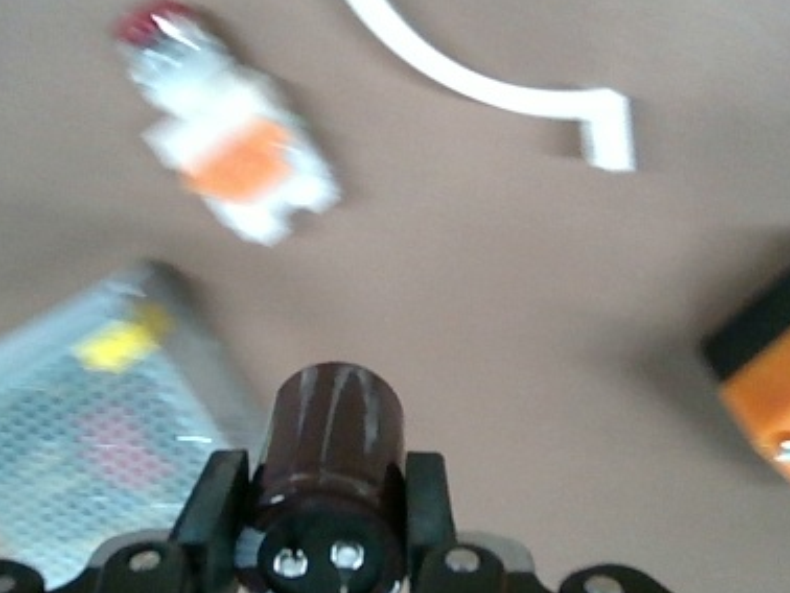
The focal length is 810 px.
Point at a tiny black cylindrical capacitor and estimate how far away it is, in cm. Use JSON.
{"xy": [318, 552], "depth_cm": 13.4}
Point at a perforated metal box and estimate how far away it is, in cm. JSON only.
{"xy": [86, 420], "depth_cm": 28.2}
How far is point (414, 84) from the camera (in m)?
0.277
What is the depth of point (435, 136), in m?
0.281
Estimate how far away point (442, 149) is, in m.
0.283
